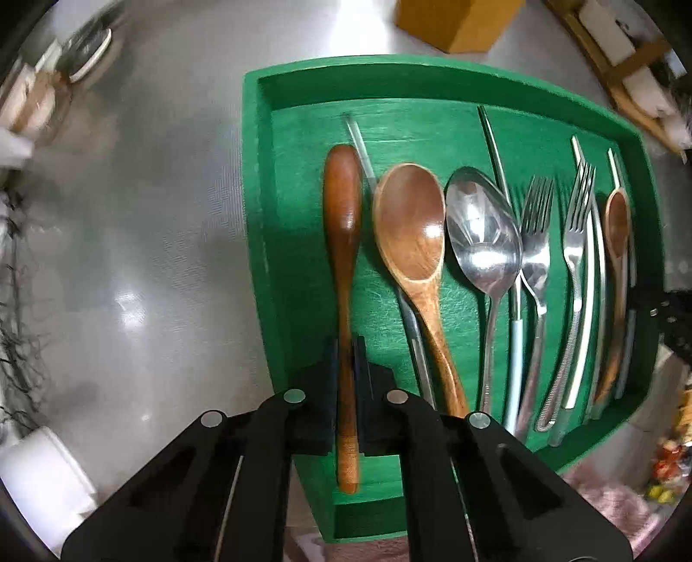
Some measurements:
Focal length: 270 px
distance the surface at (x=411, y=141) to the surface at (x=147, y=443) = 29 cm
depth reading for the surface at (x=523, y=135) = 12 cm
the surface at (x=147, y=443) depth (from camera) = 14 cm
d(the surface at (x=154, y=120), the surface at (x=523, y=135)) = 25 cm
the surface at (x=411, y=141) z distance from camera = 12 cm
